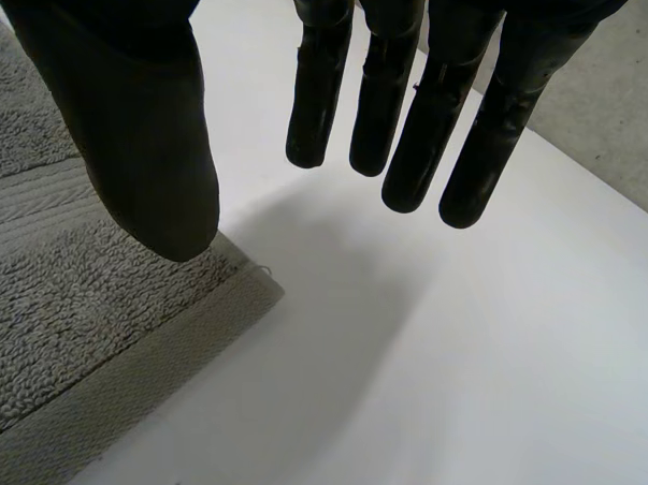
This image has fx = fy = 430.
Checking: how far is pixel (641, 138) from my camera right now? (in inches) roughly 18.8in
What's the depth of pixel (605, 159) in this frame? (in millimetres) roughly 505mm
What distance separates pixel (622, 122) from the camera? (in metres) roughly 0.482m
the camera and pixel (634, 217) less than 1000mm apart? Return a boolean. true
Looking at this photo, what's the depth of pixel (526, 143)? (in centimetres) roughly 48.4cm
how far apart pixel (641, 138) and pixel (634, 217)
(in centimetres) roughly 9.2cm
